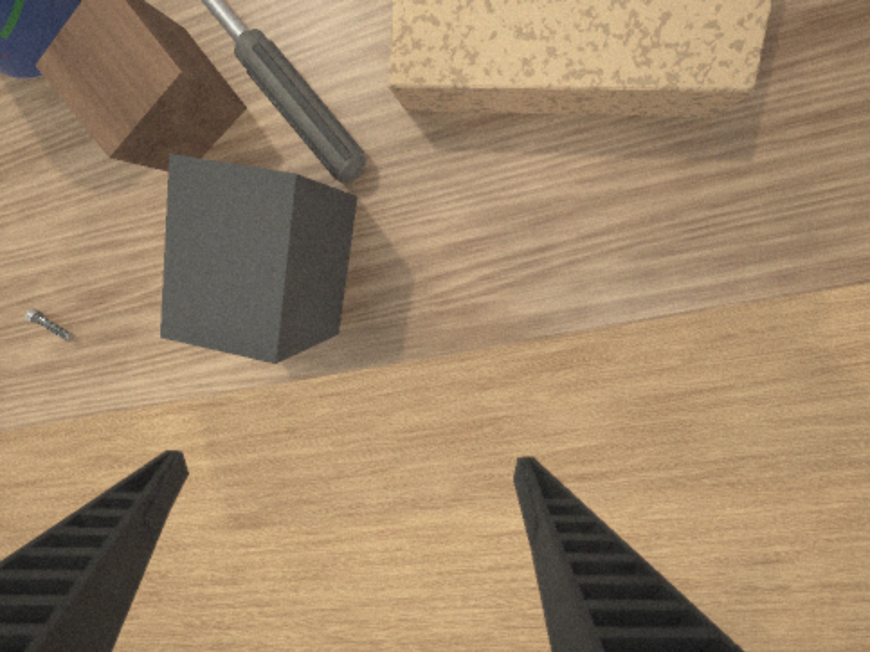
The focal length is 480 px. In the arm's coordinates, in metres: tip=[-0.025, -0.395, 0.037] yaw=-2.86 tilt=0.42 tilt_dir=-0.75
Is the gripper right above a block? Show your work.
Block: pixel (253, 258)
Where the gripper would land: (432, 357)
Offset right in the picture ≈ -0.056 m
Offset up in the picture ≈ 0.046 m
Picture right, in the arm's axes = (cos(yaw), sin(yaw)) = (cos(-2.86), sin(-2.86)) = (-0.961, -0.278)
Picture up, in the arm's axes = (-sin(yaw), cos(yaw)) = (0.278, -0.961)
Move = offset right × picture right + offset up × picture up = -0.056 × (-0.961, -0.278) + 0.046 × (0.278, -0.961) = (0.067, -0.029) m
Goal = tip + move = (-0.025, -0.395) + (0.067, -0.029) = (0.042, -0.424) m
Distance to move = √(0.067² + (-0.029)²) = 0.073 m
Lined up (within 0.02 m)? 0.073 ≥ 0.02, so no
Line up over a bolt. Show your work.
Bolt: pixel (49, 325)
Where the gripper would land: (432, 357)
Offset right in the picture ≈ -0.219 m
Offset up in the picture ≈ 0.003 m
Picture right, in the arm's axes = (cos(yaw), sin(yaw)) = (cos(-2.86), sin(-2.86)) = (-0.961, -0.278)
Picture up, in the arm's axes = (-sin(yaw), cos(yaw)) = (0.278, -0.961)
Move = offset right × picture right + offset up × picture up = -0.219 × (-0.961, -0.278) + 0.003 × (0.278, -0.961) = (0.211, 0.058) m
Goal = tip + move = (-0.025, -0.395) + (0.211, 0.058) = (0.186, -0.337) m
Distance to move = √(0.211² + 0.058²) = 0.219 m
Lined up already (within 0.02 m)? 0.219 ≥ 0.02, so no
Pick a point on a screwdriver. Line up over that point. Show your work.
Screwdriver: pixel (292, 96)
Where the gripper would land: (432, 357)
Offset right in the picture ≈ -0.063 m
Offset up in the picture ≈ 0.115 m
Picture right, in the arm's axes = (cos(yaw), sin(yaw)) = (cos(-2.86), sin(-2.86)) = (-0.961, -0.278)
Picture up, in the arm's axes = (-sin(yaw), cos(yaw)) = (0.278, -0.961)
Move = offset right × picture right + offset up × picture up = -0.063 × (-0.961, -0.278) + 0.115 × (0.278, -0.961) = (0.093, -0.093) m
Goal = tip + move = (-0.025, -0.395) + (0.093, -0.093) = (0.068, -0.488) m
Distance to move = √(0.093² + (-0.093)²) = 0.132 m
Lined up already (within 0.02 m)? 0.132 ≥ 0.02, so no
